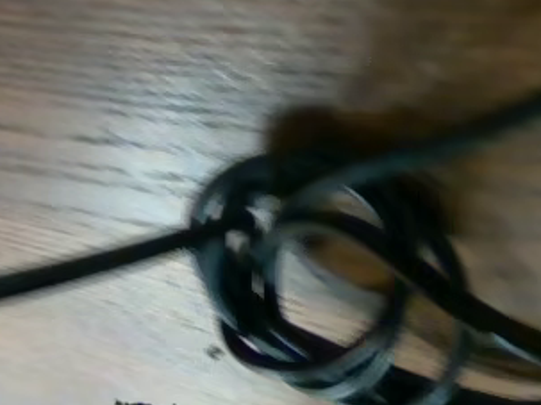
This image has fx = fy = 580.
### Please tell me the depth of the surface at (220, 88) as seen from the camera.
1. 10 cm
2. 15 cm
1.

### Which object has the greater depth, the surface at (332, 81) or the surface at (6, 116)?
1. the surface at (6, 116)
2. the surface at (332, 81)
1.

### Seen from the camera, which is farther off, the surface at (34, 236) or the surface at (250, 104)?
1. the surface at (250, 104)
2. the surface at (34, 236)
2.

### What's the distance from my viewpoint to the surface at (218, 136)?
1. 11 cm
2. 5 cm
1.

